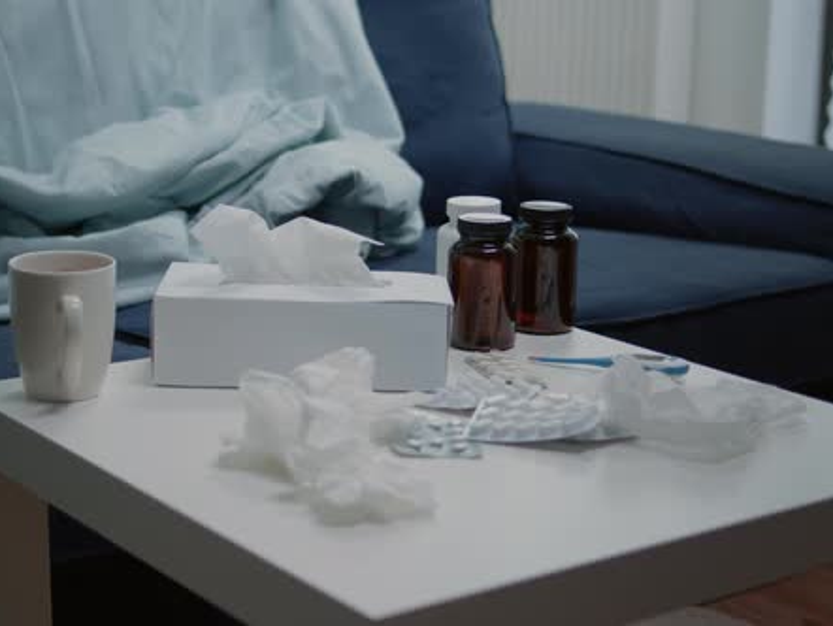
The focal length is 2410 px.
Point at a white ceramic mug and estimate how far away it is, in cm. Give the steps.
Pixel: (63, 321)
Endpoints: (61, 251), (63, 400)
Apparent size = sqrt((63 - 61)^2 + (400 - 251)^2) = 149 px
Actual size: about 10.7 cm
Depth = focal length * actual size / apparent size = 2410 * 10.7 / 149 = 173.1 cm
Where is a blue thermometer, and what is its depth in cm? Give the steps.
Pixel: (607, 362)
Endpoints: (530, 359), (688, 364)
Apparent size = sqrt((688 - 530)^2 + (364 - 359)^2) = 158 px
Actual size: about 12.2 cm
Depth = focal length * actual size / apparent size = 2410 * 12.2 / 158 = 186.1 cm
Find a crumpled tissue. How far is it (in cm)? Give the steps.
Pixel: (330, 440)
Endpoints: (242, 379), (434, 508)
Apparent size = sqrt((434 - 242)^2 + (508 - 379)^2) = 231 px
Actual size: about 15.4 cm
Depth = focal length * actual size / apparent size = 2410 * 15.4 / 231 = 160.7 cm
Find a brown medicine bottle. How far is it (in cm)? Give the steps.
Pixel: (483, 283)
Endpoints: (483, 214), (483, 349)
Apparent size = 349 - 214 = 135 px
Actual size: about 10.7 cm
Depth = focal length * actual size / apparent size = 2410 * 10.7 / 135 = 191.0 cm
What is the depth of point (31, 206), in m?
2.402
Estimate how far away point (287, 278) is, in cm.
183.4
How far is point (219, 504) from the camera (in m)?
1.552
